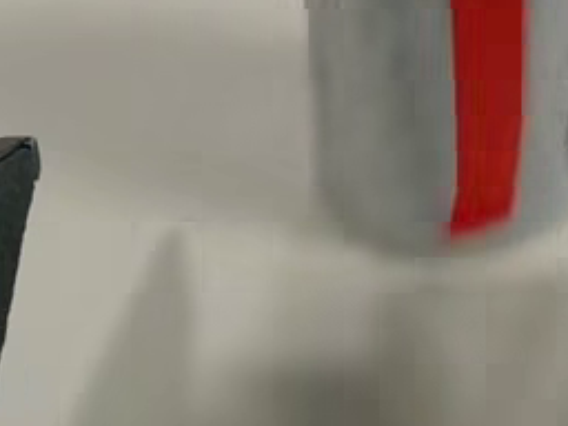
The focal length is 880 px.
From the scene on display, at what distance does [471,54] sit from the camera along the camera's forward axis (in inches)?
4.87

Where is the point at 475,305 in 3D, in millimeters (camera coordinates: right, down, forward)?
(32, 15, 150)

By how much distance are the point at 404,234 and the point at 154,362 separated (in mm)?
50

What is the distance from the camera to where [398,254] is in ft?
0.524

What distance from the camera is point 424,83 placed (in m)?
0.128

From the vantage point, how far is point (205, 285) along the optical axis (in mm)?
163

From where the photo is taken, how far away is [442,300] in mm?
152

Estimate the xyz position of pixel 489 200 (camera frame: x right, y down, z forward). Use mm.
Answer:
(35, -2, 149)

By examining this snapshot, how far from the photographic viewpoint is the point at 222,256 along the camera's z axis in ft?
0.545

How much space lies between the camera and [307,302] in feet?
0.513

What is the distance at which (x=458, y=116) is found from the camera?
13.3 cm

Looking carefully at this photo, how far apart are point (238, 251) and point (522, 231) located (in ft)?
0.171

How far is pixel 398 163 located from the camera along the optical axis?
0.143m

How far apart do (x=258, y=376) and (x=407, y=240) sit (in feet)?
0.120

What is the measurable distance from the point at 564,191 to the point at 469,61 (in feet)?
0.156

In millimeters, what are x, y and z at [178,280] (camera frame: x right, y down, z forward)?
(-20, 12, 164)
